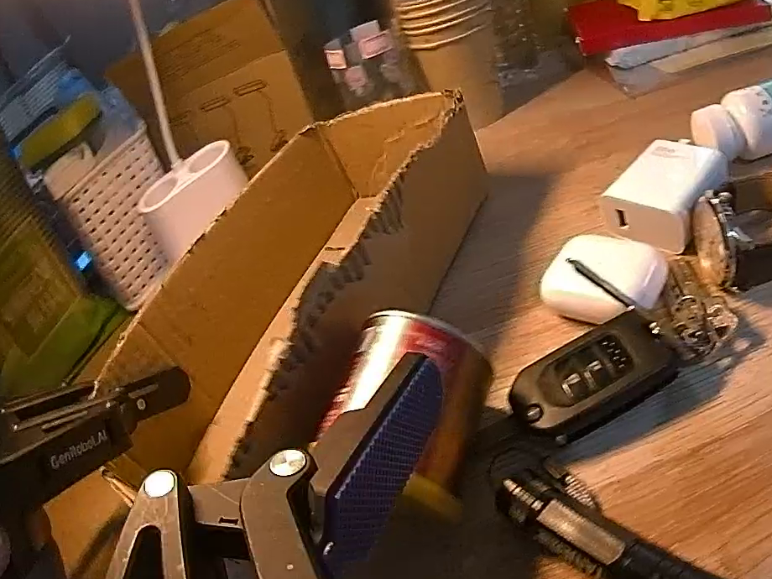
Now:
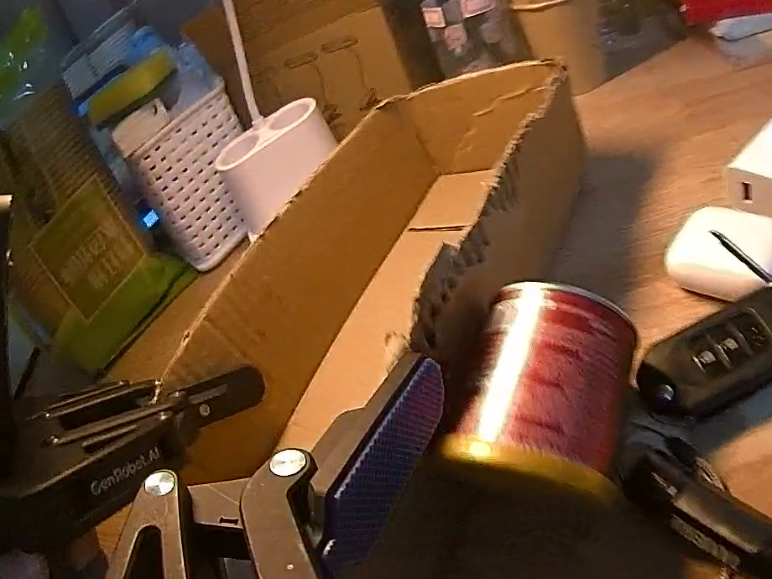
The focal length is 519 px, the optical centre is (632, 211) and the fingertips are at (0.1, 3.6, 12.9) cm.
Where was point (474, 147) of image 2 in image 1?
[384, 172]
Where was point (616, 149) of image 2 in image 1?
[510, 181]
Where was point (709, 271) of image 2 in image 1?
[577, 297]
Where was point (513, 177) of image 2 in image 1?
[397, 203]
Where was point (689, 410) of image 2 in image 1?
[556, 431]
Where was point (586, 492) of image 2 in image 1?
[440, 510]
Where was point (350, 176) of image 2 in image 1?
[269, 200]
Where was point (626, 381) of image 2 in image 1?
[483, 405]
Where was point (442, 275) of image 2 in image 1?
[321, 289]
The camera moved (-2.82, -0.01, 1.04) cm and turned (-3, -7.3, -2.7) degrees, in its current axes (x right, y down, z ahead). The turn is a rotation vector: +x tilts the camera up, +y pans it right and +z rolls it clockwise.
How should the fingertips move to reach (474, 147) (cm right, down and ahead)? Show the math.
Same point in image 1: (384, 172)
Lens distortion: too large to triangulate
Depth by eye ≈ 31.1 cm
Right of the camera ≈ -9.8 cm
Down from the camera ≈ -4.0 cm
Offset = (right, down, depth) - fingertips = (-9.8, -4.0, 31.1) - (0.1, 3.6, 12.9) = (-9.9, -7.6, 18.2) cm
Is that point where the fingertips would close? no
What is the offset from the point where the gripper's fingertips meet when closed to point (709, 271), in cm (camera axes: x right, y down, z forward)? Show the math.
Same point in image 1: (577, 297)
Lens distortion: small
With the camera's turn undone = (577, 297) rotated by (3, 7.3, 2.7) degrees = (640, 268)
Disparity in x = 640 - 709 = -69 px
Pixels from centre = 640 - 632 = 8 px
Depth = (focal length * move right - pixels from centre * move ahead) / disparity = (519 * (-2.82) - 8 * 1.04) / (-69) = (-1463.58 - 8.32) / (-69) = -1471.9 / (-69) = 21.3 cm
Right of the camera = (x - centre x) * depth / focal length = (709 - 632) * 21.3 / 519 = 3.2 cm
Down from the camera = (y - centre y) * depth / focal length = (271 - 211) * 21.3 / 519 = 2.5 cm
Offset = (right, down, depth) - fingertips = (3.2, 2.5, 21.3) - (0.1, 3.6, 12.9) = (3.1, -1.1, 8.4) cm
Is that point where the fingertips would close? no
